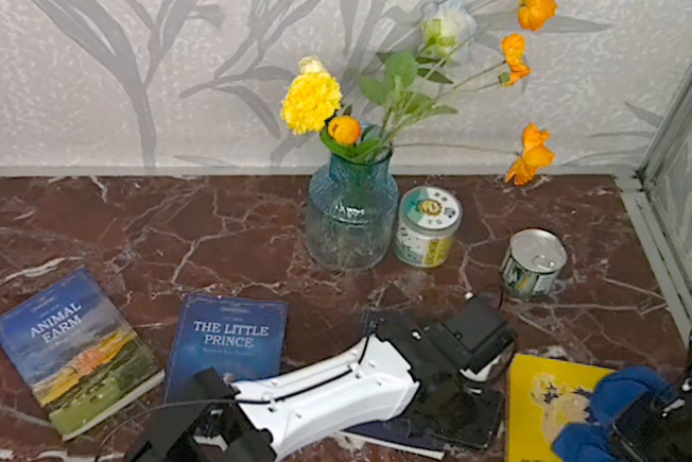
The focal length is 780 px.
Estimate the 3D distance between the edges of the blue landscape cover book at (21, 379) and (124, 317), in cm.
15.1
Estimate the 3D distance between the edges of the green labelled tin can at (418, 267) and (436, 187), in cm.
11.5
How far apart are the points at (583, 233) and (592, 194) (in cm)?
9.4
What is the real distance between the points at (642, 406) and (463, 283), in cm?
31.1
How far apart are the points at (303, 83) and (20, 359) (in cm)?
50.3
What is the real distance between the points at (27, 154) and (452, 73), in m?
0.67
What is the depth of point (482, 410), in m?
0.84
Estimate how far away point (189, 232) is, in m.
1.17
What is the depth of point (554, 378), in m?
0.98
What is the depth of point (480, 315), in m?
0.77
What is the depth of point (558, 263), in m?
1.05
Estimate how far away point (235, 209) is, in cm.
119.3
